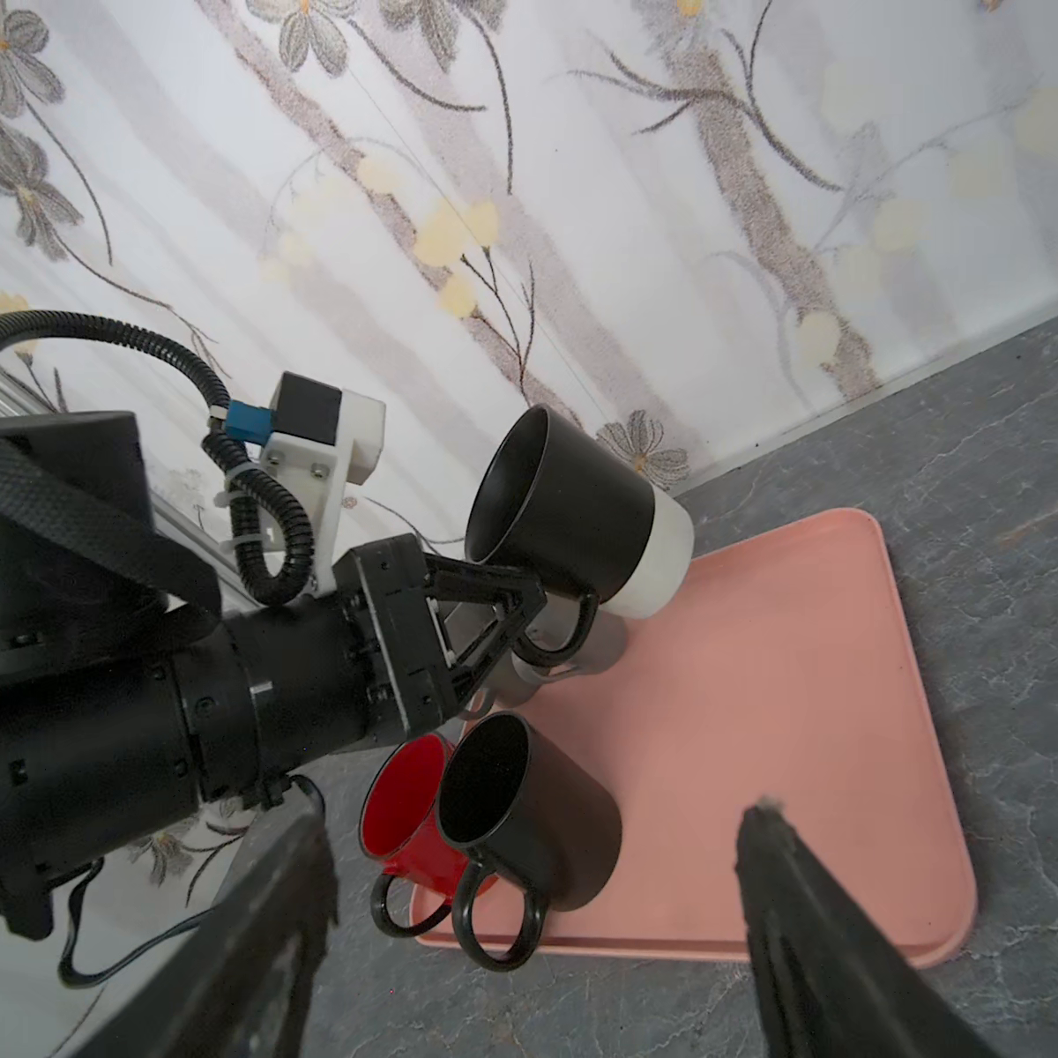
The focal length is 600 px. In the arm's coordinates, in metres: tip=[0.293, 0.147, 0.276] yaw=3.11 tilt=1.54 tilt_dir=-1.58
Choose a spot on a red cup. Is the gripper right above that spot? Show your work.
Red cup: at (434, 868)
Going straight down, the gripper lands: below the image
Gap right in the image: about -0.251 m
Gap up in the image: about 0.190 m
Image right, in the arm's axes = (cos(yaw), sin(yaw)) = (cos(3.11), sin(3.11)) = (-1.000, 0.032)
Image up, in the arm's axes = (-sin(yaw), cos(yaw)) = (-0.032, -1.000)
Move = gap right * image right + gap up * image up = -0.251 * (-1.000, 0.032) + 0.190 * (-0.032, -1.000) = (0.245, -0.198) m
Target = tip + move = (0.293, 0.147) + (0.245, -0.198) = (0.538, -0.051) m
Length of the move = sqrt(0.245^2 + (-0.198)^2) = 0.315 m
Lined up (within 0.02 m)? 0.315 >= 0.02, so no
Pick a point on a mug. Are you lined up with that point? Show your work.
Mug: at (528, 813)
Going straight down, the gripper lands: below the image
Gap right in the image: about -0.142 m
Gap up in the image: about 0.165 m
Image right, in the arm's axes = (cos(yaw), sin(yaw)) = (cos(3.11), sin(3.11)) = (-1.000, 0.032)
Image up, in the arm's axes = (-sin(yaw), cos(yaw)) = (-0.032, -1.000)
Move = gap right * image right + gap up * image up = -0.142 * (-1.000, 0.032) + 0.165 * (-0.032, -1.000) = (0.137, -0.170) m
Target = tip + move = (0.293, 0.147) + (0.137, -0.170) = (0.430, -0.023) m
Length of the move = sqrt(0.137^2 + (-0.170)^2) = 0.218 m
Lined up (within 0.02 m)? 0.218 >= 0.02, so no
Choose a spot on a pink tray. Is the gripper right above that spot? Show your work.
Pink tray: at (763, 696)
Going straight down, the gripper lands: below the image
Gap right in the image: about -0.010 m
Gap up in the image: about 0.226 m
Image right, in the arm's axes = (cos(yaw), sin(yaw)) = (cos(3.11), sin(3.11)) = (-1.000, 0.032)
Image up, in the arm's axes = (-sin(yaw), cos(yaw)) = (-0.032, -1.000)
Move = gap right * image right + gap up * image up = -0.010 * (-1.000, 0.032) + 0.226 * (-0.032, -1.000) = (0.003, -0.226) m
Target = tip + move = (0.293, 0.147) + (0.003, -0.226) = (0.296, -0.079) m
Length of the move = sqrt(0.003^2 + (-0.226)^2) = 0.226 m
Lined up (within 0.02 m)? 0.226 >= 0.02, so no
